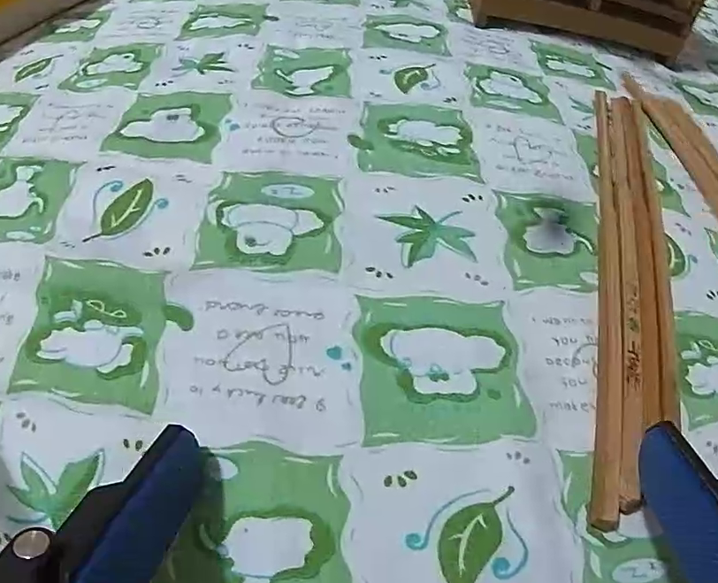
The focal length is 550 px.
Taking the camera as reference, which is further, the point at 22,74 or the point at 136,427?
the point at 22,74

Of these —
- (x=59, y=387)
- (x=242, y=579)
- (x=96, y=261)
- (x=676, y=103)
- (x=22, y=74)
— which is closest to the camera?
(x=242, y=579)

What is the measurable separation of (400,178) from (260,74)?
0.086 meters

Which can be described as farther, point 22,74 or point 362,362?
point 22,74

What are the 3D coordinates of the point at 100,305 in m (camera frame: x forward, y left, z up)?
(0.139, 0.072, -0.004)

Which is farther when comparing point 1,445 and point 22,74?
point 22,74

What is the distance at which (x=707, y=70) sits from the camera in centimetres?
28.9

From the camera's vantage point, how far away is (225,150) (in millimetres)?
184

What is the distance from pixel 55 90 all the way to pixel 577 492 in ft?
0.814

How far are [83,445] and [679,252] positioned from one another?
0.659 ft

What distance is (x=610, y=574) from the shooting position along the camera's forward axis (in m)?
0.104

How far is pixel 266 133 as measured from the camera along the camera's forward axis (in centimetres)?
19.2

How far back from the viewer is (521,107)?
22.4cm

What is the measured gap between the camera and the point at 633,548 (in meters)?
0.108

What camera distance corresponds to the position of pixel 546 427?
0.129 metres

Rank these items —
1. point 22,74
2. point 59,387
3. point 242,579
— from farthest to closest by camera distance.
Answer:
point 22,74 → point 59,387 → point 242,579

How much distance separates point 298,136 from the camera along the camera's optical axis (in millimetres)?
192

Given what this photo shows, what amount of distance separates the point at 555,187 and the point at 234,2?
202 mm

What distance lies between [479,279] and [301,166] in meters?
0.072

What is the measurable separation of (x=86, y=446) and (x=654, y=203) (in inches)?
8.22

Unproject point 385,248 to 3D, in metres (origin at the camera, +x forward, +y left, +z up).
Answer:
(0.162, -0.008, 0.013)

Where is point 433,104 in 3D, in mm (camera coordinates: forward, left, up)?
(215, -30, 77)

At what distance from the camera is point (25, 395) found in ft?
0.393
